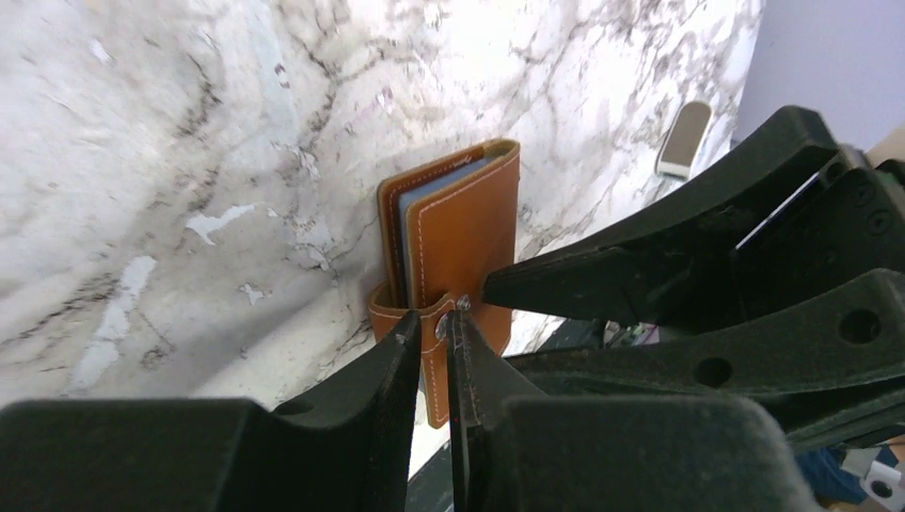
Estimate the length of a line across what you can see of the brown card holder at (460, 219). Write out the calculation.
Real size ≈ 11.3 cm
Edge pixels: (433, 426), (448, 156)
Size in pixels = √((448 - 433)² + (426 - 156)²) = 270 px
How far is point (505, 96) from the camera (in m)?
0.20
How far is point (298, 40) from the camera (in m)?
0.12
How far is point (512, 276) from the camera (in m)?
0.18
